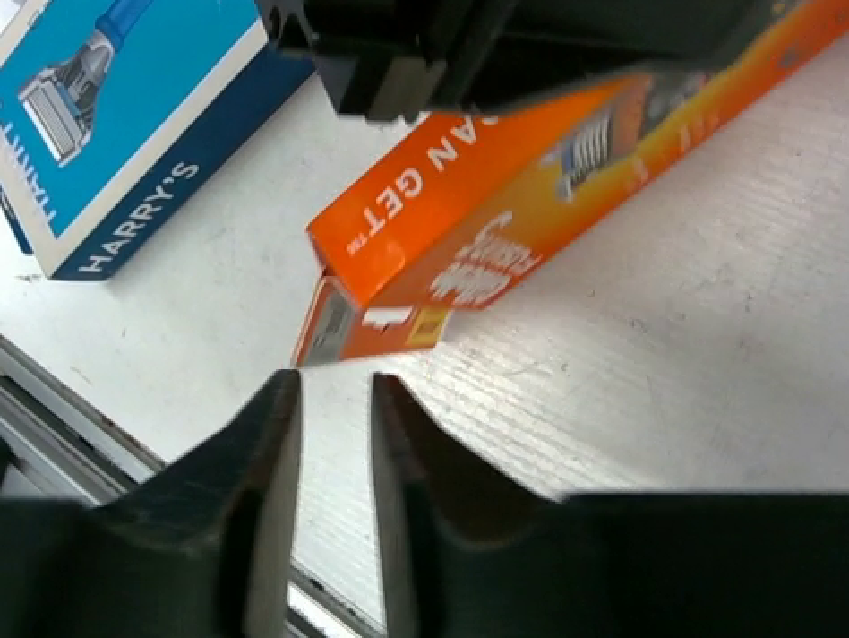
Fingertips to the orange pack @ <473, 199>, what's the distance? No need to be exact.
5 cm.
